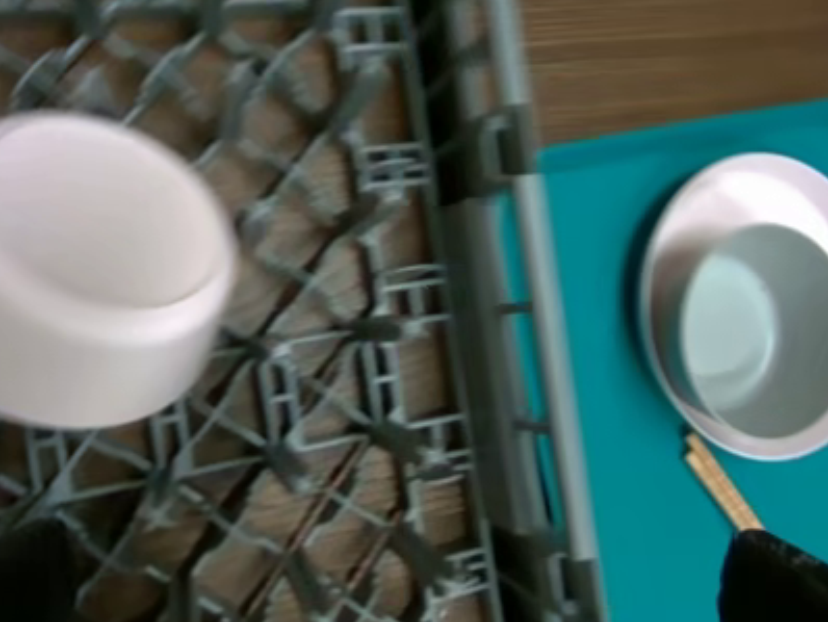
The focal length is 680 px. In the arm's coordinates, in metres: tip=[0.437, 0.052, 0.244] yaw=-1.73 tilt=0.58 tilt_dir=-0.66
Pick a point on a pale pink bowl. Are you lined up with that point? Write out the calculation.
Pale pink bowl: pixel (57, 269)
Going straight down, the gripper lands at: (247, 408)
Gap right in the image ≈ -0.070 m
Gap up in the image ≈ 0.055 m
Image right, in the arm's axes = (cos(yaw), sin(yaw)) = (cos(-1.73), sin(-1.73)) = (-0.159, -0.987)
Image up, in the arm's axes = (-sin(yaw), cos(yaw)) = (0.987, -0.159)
Move = gap right · image right + gap up · image up = -0.070 · (-0.159, -0.987) + 0.055 · (0.987, -0.159) = (0.065, 0.060) m
New position = tip + move = (0.437, 0.052) + (0.065, 0.060) = (0.502, 0.112) m
Length of the move = √(0.065² + 0.060²) = 0.088 m
Lined up (within 0.02 m)? 0.088 ≥ 0.02, so no
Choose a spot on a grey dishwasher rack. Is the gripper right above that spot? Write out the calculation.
Grey dishwasher rack: pixel (450, 211)
Going straight down, the gripper lands at: (247, 408)
Gap right in the image ≈ 0.093 m
Gap up in the image ≈ 0.097 m
Image right, in the arm's axes = (cos(yaw), sin(yaw)) = (cos(-1.73), sin(-1.73)) = (-0.159, -0.987)
Image up, in the arm's axes = (-sin(yaw), cos(yaw)) = (0.987, -0.159)
Move = gap right · image right + gap up · image up = 0.093 · (-0.159, -0.987) + 0.097 · (0.987, -0.159) = (0.081, -0.107) m
New position = tip + move = (0.437, 0.052) + (0.081, -0.107) = (0.518, -0.055) m
Length of the move = √(0.081² + (-0.107)²) = 0.134 m
Lined up (within 0.02 m)? 0.134 ≥ 0.02, so no
